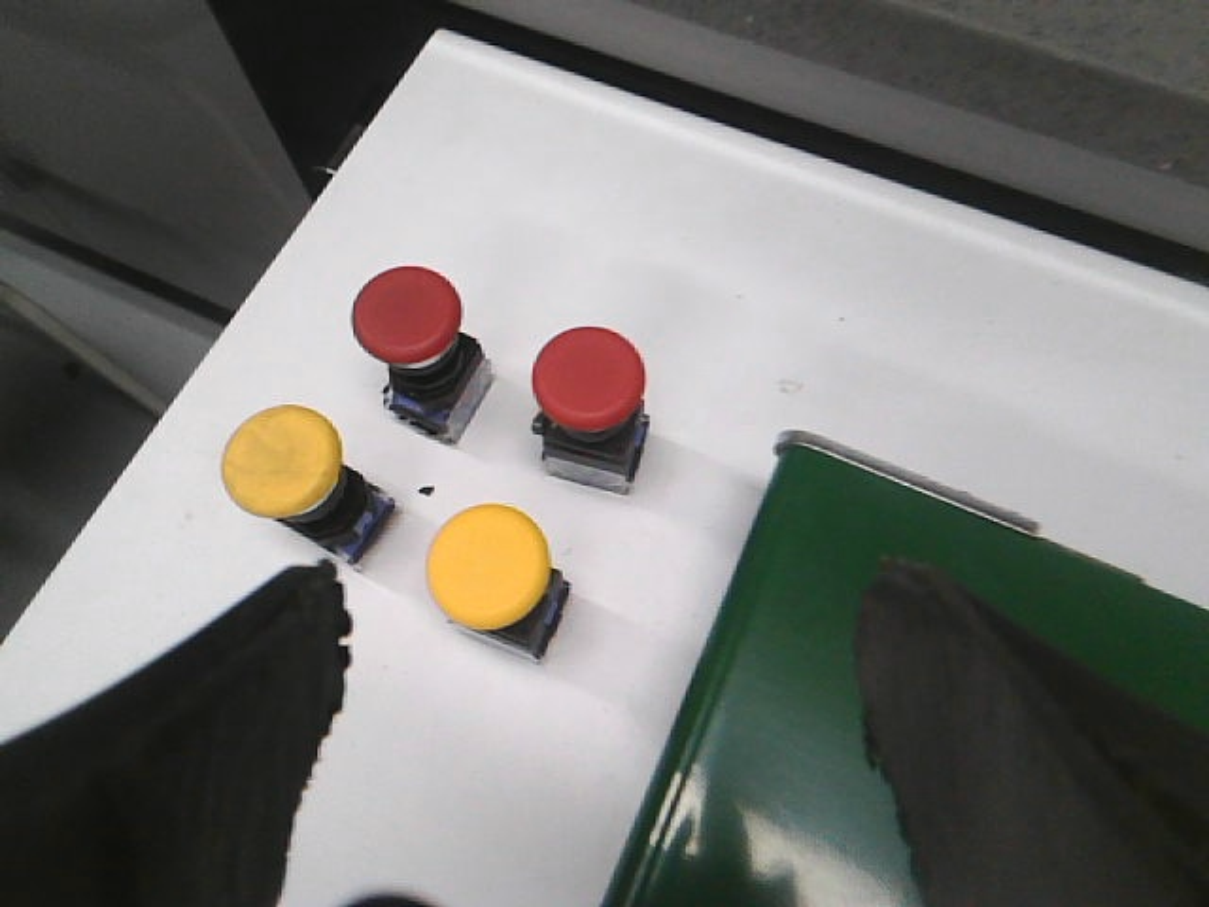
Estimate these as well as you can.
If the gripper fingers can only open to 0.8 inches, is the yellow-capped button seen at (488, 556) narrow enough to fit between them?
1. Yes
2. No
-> 2
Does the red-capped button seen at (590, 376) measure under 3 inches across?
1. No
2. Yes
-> 2
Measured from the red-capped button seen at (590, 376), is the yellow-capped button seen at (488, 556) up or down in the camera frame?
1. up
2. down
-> 2
